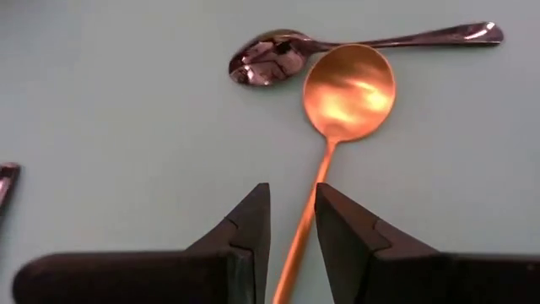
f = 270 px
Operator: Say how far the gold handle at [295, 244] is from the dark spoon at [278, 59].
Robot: The Euclidean distance from the gold handle at [295, 244] to the dark spoon at [278, 59] measures 11.0 cm.
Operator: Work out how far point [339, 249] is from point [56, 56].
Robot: Taking depth into account, point [339, 249] and point [56, 56] are 24.4 cm apart.
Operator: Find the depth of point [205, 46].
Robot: Point [205, 46] is at a depth of 19.3 cm.
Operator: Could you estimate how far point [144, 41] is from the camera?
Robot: Point [144, 41] sits 20.1 cm from the camera.
